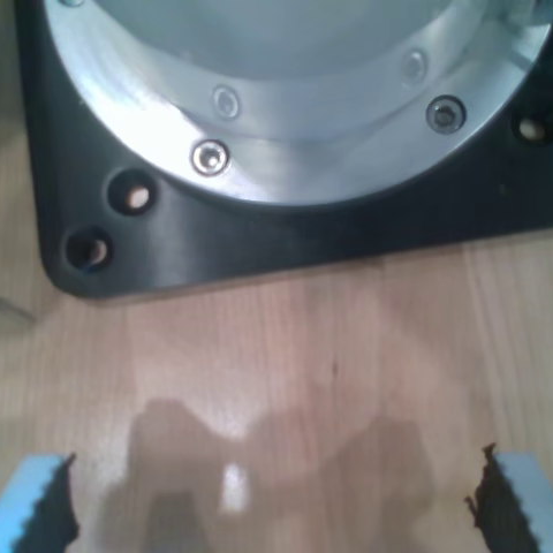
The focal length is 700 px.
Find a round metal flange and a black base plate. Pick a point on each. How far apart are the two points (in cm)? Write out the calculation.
Round metal flange: at (317, 91), depth ≈ 10.9 cm
Black base plate: at (504, 184), depth ≈ 16.1 cm
Offset in the image plane ≈ 4.5 cm
Depth offset = 16.1 − 10.9 = 5.2 cm
Distance = √(offset in the image plane² + depth offset²) = √(4.5² + 5.2²) = 6.9 cm
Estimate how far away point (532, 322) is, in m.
0.165
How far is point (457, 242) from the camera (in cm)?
16.5
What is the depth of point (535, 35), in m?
0.145
